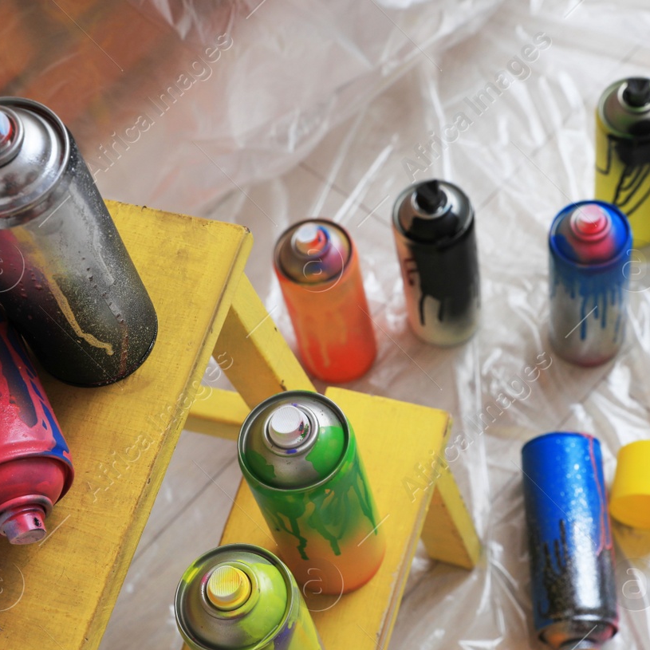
distance camera the blue splattered spray can at [569, 546]
(in centimetres) A rough figure will do. Leave out the unit. -> 106
Judging by the image, how wide do you think the orange spray can at [326, 300] is, in centimetres? A rough figure will do. Leave out the unit. -> 6
Depth comparison between the orange spray can at [326, 300] and the green dripped spray can at [312, 490]: which is farther? -> orange spray can
Not the length, the width: how wide is the green dripped spray can at [312, 490], in centimetres? A rough figure will do. Leave out the unit. -> 6
Estimate depth: the black spray paint can at [44, 238]. (in centimetres) A rough figure will do. Leave out the unit. -> 70
